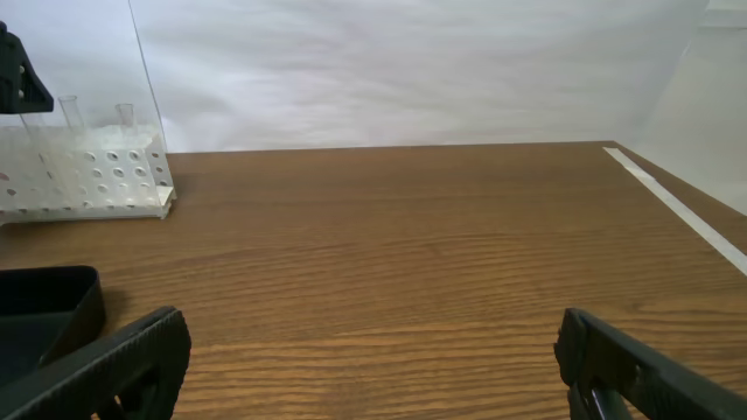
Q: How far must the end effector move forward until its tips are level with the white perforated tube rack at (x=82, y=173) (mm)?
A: approx. 277 mm
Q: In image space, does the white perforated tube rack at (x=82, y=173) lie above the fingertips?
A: yes
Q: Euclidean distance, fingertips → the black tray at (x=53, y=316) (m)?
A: approx. 0.344 m
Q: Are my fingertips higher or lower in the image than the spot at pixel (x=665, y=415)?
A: higher
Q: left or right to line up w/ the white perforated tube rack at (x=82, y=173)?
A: left
